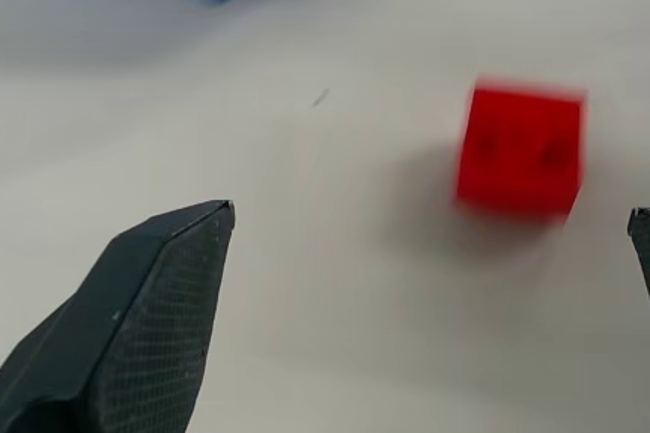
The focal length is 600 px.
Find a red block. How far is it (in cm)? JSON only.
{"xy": [519, 169], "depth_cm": 15.5}
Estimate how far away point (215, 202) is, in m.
0.10
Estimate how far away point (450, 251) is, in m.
0.15
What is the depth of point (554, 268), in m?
0.15
